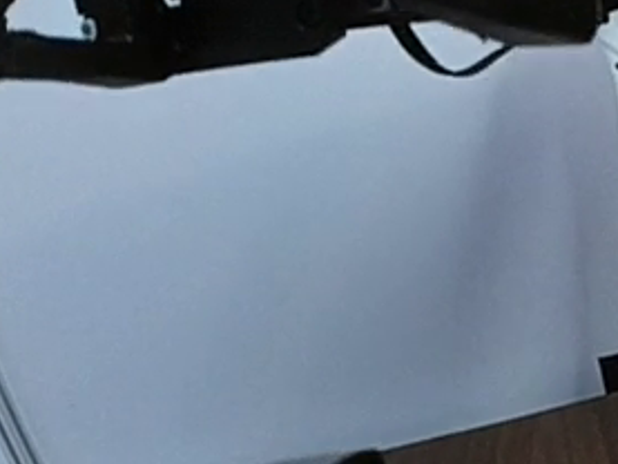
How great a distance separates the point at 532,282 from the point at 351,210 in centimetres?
18.9

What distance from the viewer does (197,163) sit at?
0.768 m

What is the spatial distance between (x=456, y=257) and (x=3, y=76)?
599 millimetres

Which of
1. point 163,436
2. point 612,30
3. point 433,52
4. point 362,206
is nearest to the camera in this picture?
point 612,30

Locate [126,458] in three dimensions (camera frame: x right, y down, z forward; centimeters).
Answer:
(-22.7, 26.3, 86.2)

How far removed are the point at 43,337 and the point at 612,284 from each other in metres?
0.643

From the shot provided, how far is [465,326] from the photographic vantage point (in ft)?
2.366

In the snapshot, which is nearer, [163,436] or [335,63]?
[335,63]

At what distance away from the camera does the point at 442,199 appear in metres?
0.705

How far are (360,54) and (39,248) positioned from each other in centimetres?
42.6

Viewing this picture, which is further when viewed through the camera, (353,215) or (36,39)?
(353,215)

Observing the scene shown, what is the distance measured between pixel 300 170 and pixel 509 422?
0.317m

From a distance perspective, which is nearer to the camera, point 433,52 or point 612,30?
point 612,30

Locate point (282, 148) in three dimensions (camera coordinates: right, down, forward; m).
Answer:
(-0.027, -0.082, 0.740)

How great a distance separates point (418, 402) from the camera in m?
0.746

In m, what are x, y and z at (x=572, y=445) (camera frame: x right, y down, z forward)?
(0.221, 0.181, 0.590)

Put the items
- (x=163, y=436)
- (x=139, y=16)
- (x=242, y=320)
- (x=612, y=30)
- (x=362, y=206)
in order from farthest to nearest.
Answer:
(x=163, y=436) → (x=242, y=320) → (x=362, y=206) → (x=612, y=30) → (x=139, y=16)

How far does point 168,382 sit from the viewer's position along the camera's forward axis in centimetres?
82.3

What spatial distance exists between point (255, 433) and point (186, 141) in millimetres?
320

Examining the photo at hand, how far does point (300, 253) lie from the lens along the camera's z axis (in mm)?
753

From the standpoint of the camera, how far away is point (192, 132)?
2.503 feet

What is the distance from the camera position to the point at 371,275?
736 mm

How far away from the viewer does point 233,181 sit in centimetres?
75.9
